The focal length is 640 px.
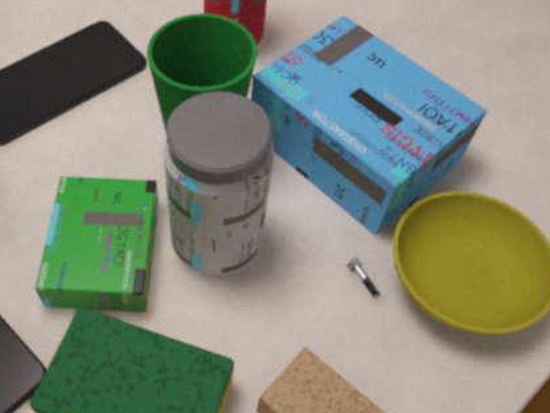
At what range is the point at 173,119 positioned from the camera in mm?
360

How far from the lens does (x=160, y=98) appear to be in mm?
425

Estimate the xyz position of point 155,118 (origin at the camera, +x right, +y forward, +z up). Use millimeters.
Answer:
(-99, 518, 72)

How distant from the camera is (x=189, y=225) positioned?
1.284 ft

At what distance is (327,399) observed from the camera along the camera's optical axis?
37.4cm

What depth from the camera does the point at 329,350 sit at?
42.2cm

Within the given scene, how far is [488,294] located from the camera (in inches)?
17.77

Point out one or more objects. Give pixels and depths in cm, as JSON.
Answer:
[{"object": "sponge", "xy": [135, 392], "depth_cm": 35.9}]

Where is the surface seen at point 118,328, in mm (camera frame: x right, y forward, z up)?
(-95, 379, -74)

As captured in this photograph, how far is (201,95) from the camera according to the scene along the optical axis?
37.2 centimetres

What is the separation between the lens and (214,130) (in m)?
0.36
